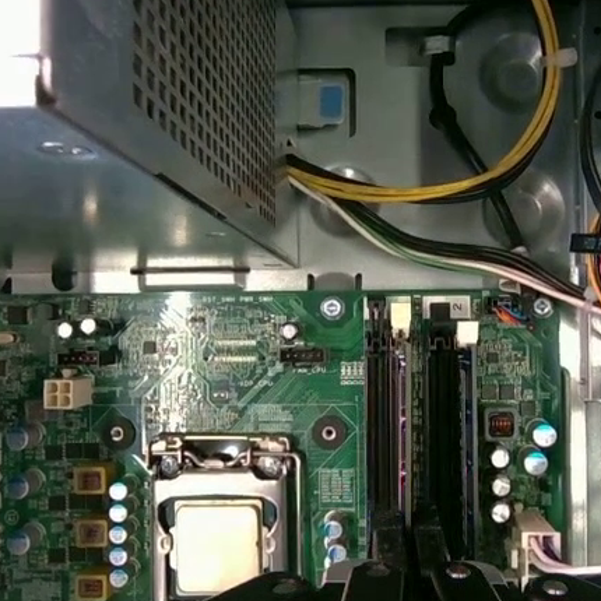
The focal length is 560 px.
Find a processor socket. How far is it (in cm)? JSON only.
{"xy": [225, 489], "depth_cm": 18.7}
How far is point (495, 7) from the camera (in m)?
0.203
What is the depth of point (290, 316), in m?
0.194
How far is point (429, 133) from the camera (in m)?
0.204
